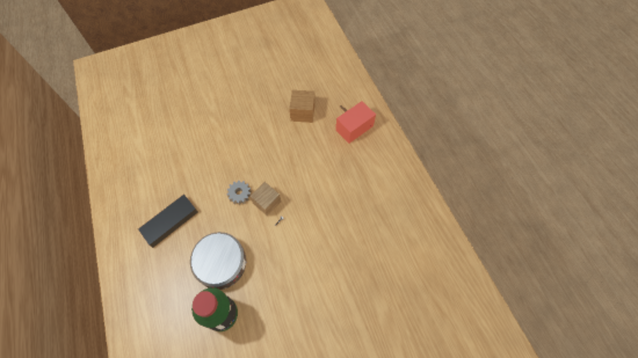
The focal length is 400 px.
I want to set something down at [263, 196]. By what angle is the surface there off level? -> 1 degree
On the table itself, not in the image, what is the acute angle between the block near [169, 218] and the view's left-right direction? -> 43 degrees
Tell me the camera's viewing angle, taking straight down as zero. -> 24 degrees
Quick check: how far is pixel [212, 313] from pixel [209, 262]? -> 109 millimeters
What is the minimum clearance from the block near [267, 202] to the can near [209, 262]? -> 64 millimeters
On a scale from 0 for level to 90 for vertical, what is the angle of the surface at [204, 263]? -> 0 degrees
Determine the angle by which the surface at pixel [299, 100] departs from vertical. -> 90 degrees
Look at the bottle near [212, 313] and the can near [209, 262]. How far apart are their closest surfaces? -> 9 millimeters
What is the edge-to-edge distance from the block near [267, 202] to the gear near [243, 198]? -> 9 millimeters
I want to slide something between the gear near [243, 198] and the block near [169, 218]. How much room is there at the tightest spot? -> 57 millimeters
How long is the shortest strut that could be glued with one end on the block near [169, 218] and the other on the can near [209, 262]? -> 54 millimeters
